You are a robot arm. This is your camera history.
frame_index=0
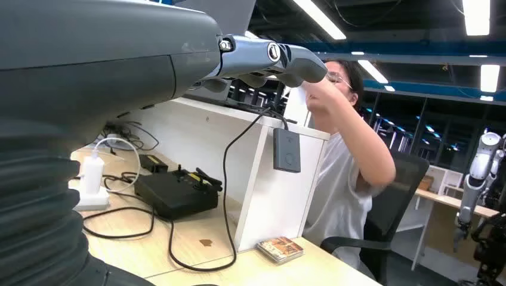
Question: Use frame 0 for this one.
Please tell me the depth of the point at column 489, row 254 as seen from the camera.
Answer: Measured from the camera, the point at column 489, row 254 is 1152 millimetres away.

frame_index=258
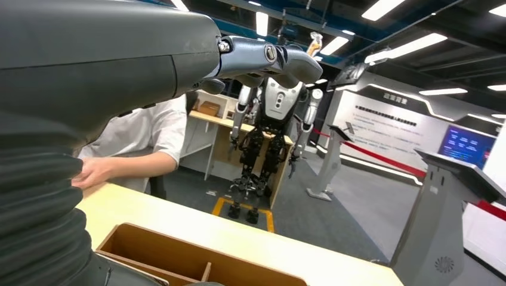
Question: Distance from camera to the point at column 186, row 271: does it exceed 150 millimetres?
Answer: yes

